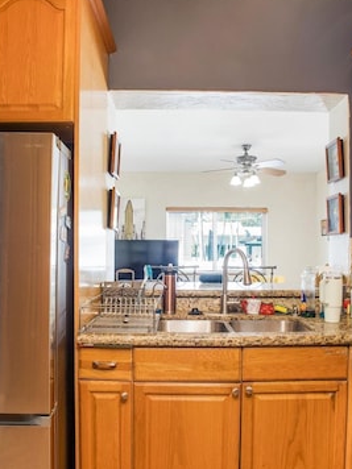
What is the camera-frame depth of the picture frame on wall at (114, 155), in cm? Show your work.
Edges: (115, 131), (113, 177)
True size parallel to the image plane: about 27.3 cm
Size in the image = sqrt((115 - 113)^2 + (177 - 131)^2) = 46 px
Focal length: about 390 px
Distance from the camera = focal length * true size / size in the image = 390 * 27.3 / 46 = 231.5 cm
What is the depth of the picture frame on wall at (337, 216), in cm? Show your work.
Edges: (335, 194), (336, 234)
True size parallel to the image plane: about 23.3 cm
Size in the image = sqrt((336 - 335)^2 + (234 - 194)^2) = 40 px
Distance from the camera = focal length * true size / size in the image = 390 * 23.3 / 40 = 227.2 cm
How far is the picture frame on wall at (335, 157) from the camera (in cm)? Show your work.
Edges: (333, 139), (336, 182)
True size parallel to the image plane: about 25.0 cm
Size in the image = sqrt((336 - 333)^2 + (182 - 139)^2) = 43 px
Distance from the camera = focal length * true size / size in the image = 390 * 25.0 / 43 = 226.7 cm
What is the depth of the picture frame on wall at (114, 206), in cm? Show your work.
Edges: (114, 187), (112, 230)
True size parallel to the image plane: about 25.3 cm
Size in the image = sqrt((114 - 112)^2 + (230 - 187)^2) = 43 px
Distance from the camera = focal length * true size / size in the image = 390 * 25.3 / 43 = 229.5 cm
